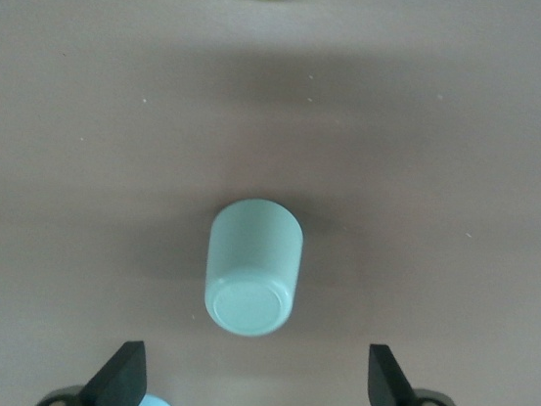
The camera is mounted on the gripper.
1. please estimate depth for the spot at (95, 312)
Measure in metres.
I'd say 0.361 m.
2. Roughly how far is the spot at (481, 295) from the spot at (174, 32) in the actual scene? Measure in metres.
Best guess: 0.327 m.
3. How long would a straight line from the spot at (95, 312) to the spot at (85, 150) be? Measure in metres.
Around 0.163 m.
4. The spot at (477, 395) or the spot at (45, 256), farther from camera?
The more distant is the spot at (477, 395).
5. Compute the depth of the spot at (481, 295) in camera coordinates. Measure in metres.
It's roughly 0.329 m from the lens.
